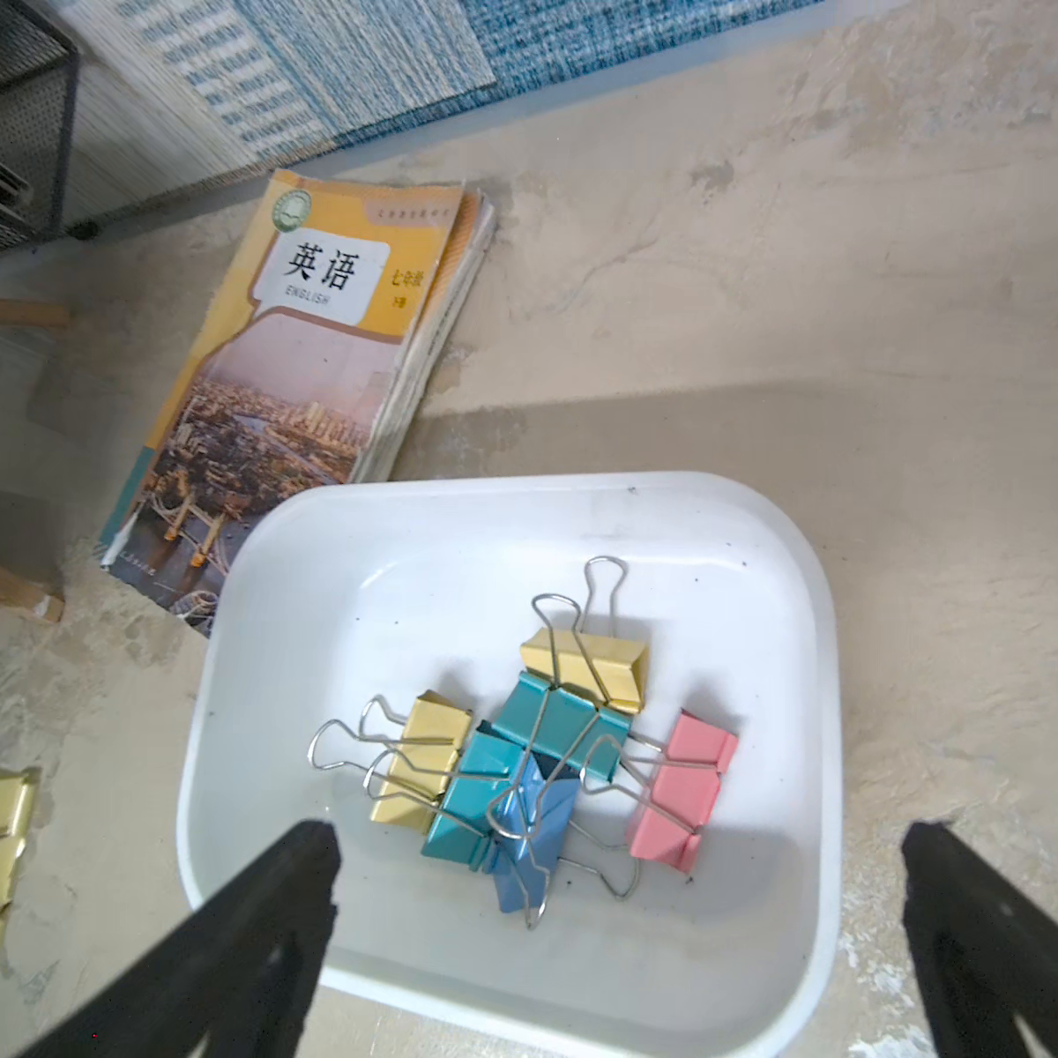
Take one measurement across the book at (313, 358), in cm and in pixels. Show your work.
Physical size: about 26.0 cm
Opposite edges: (187, 622), (396, 188)
Apparent size = sqrt((396 - 187)^2 + (622 - 188)^2) = 482 px
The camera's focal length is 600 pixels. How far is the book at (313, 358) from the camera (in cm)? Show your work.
Depth = focal length * physical size / apparent size = 600 * 26.0 / 482 = 32.4 cm
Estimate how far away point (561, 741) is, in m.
0.24
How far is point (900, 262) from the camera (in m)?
0.26
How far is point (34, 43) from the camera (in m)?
0.37
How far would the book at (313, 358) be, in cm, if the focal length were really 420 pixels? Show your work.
Depth = focal length * physical size / apparent size = 420 * 26.0 / 482 = 22.7 cm
